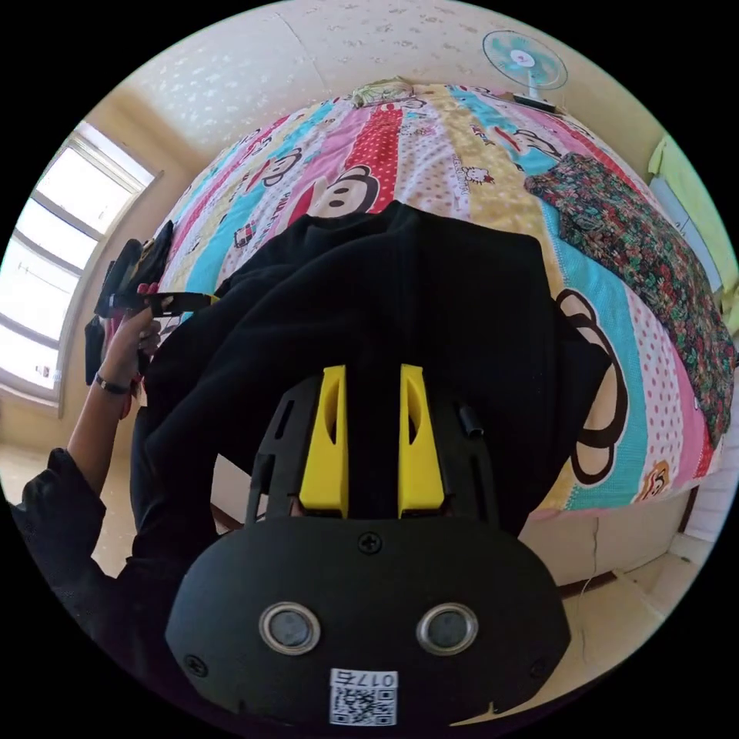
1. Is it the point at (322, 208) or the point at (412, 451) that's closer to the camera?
point at (412, 451)
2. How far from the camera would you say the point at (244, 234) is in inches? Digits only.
13.8
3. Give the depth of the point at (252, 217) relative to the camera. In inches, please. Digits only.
14.3
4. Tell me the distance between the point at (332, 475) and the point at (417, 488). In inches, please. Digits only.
1.1
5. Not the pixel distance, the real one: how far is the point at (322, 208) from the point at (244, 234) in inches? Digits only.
7.7
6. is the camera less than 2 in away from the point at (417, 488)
nope
